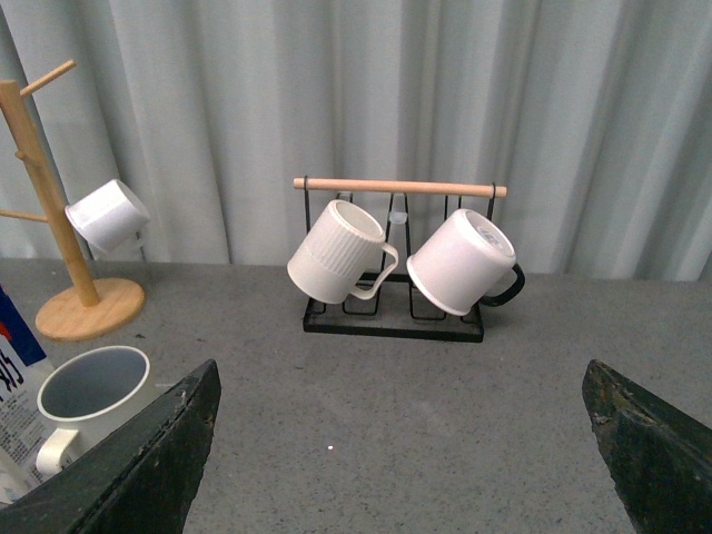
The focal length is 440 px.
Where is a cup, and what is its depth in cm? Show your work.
Position in the image: (345, 239)
Endpoints: (316, 300), (374, 218)
Size in the image = √((374 − 316)² + (300 − 218)²) = 100 px
Physical size ≈ 11.7 cm
Distance = focal length × physical size ÷ size in the image = 440 × 11.7 ÷ 100 = 51.5 cm
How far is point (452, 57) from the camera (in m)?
0.573
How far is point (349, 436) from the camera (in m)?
0.422
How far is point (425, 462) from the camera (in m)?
0.398
